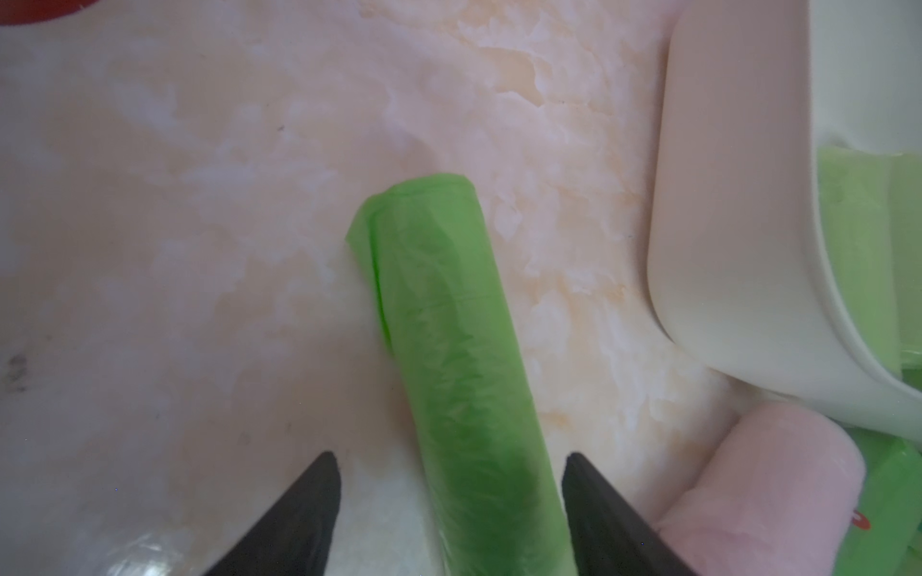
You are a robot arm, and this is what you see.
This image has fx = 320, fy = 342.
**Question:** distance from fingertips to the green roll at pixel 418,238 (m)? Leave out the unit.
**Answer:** 0.065

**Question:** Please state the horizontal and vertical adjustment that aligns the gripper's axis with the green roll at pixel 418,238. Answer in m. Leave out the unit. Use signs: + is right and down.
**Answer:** -0.010, -0.056

